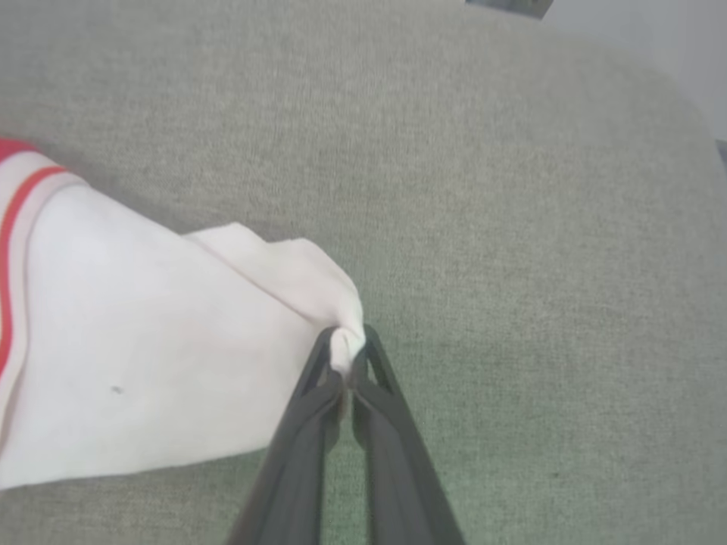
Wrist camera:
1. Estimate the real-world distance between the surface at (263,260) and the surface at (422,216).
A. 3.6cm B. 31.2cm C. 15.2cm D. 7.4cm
D
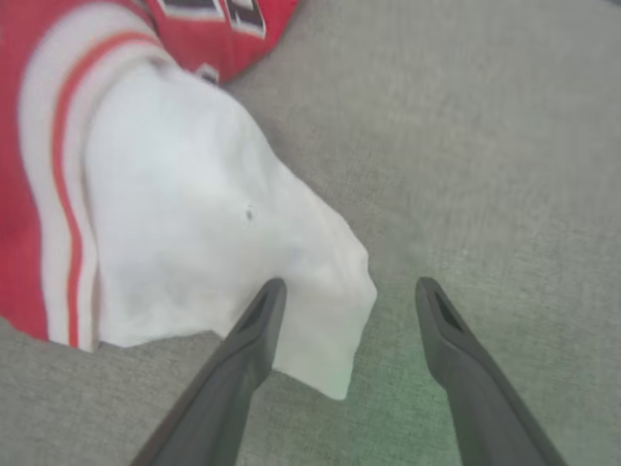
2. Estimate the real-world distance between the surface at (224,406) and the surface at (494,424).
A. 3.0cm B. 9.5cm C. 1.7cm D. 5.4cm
D
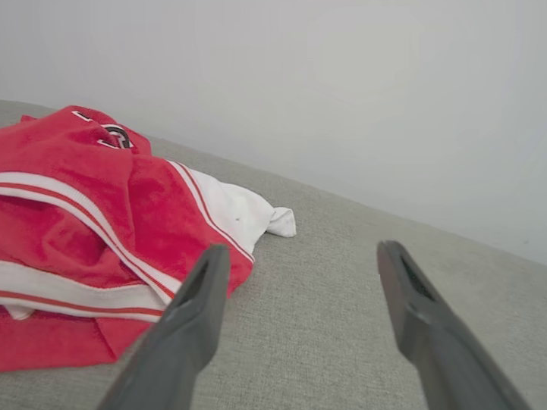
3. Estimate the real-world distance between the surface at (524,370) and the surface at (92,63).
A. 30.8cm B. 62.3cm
B
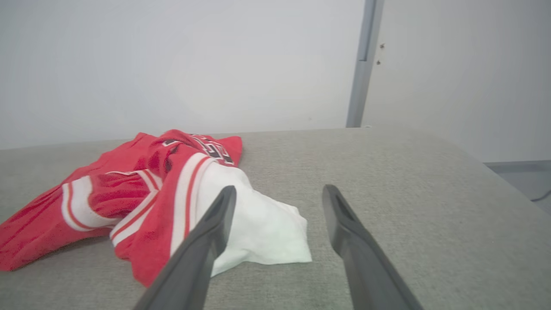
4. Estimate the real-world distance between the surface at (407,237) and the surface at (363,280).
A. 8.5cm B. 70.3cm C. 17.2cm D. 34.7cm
C
